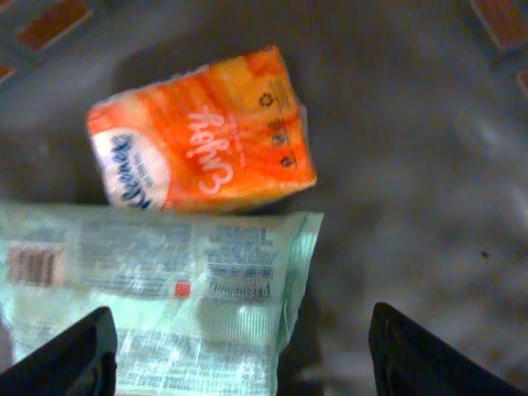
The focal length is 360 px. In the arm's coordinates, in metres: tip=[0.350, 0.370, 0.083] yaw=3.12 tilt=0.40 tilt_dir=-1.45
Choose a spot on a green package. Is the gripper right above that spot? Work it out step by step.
Green package: at (196, 276)
Going straight down, the gripper lands at: (245, 298)
Error right in the picture ≈ -0.017 m
Error up in the picture ≈ 0.006 m
Picture right, in the arm's axes = (cos(yaw), sin(yaw)) = (cos(3.12), sin(3.12)) = (-1.000, 0.022)
Picture up, in the arm's axes = (-sin(yaw), cos(yaw)) = (-0.022, -1.000)
Move = error right × picture right + error up × picture up = -0.017 × (-1.000, 0.022) + 0.006 × (-0.022, -1.000) = (0.017, -0.006) m
Goal = tip + move = (0.350, 0.370) + (0.017, -0.006) = (0.367, 0.364) m
Distance to move = √(0.017² + (-0.006)²) = 0.018 m
Lined up (within 0.02 m)? 0.018 < 0.02, so yes
